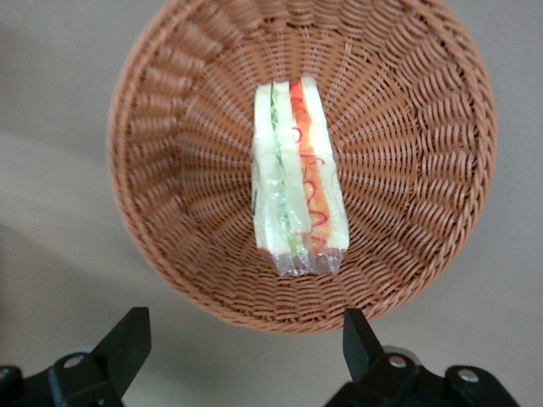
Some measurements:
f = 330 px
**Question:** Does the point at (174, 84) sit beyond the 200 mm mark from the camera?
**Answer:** Yes.

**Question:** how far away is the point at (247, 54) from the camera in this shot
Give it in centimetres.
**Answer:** Looking through the camera, the point at (247, 54) is about 27.2 cm away.

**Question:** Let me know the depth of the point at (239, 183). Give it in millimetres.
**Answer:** The camera is separated from the point at (239, 183) by 293 mm.

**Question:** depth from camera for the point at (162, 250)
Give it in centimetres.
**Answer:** Seen from the camera, the point at (162, 250) lies at a depth of 28.1 cm.

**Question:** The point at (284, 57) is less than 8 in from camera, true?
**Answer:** No.

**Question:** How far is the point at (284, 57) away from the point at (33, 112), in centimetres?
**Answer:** A straight line from the point at (284, 57) to the point at (33, 112) would be 23.6 cm long.

